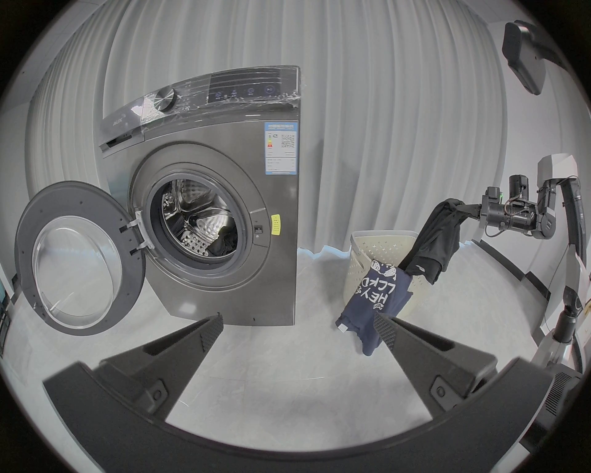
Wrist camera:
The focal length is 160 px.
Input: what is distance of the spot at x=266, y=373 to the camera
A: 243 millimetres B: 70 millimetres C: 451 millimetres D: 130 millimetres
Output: C
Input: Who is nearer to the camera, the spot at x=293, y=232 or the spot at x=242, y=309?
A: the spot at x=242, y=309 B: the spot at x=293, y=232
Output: B
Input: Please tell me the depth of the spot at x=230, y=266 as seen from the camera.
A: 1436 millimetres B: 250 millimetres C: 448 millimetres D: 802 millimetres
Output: C
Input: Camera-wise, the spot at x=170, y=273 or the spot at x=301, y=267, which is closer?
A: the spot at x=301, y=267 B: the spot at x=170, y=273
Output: B
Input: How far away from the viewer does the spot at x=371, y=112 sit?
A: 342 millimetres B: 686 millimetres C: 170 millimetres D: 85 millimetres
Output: B
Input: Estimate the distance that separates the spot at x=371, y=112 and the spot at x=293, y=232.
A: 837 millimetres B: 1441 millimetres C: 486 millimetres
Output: A
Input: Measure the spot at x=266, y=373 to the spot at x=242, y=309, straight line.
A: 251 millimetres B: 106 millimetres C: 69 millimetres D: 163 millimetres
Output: A
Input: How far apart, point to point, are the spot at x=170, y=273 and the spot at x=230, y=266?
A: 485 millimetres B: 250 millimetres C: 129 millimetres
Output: B
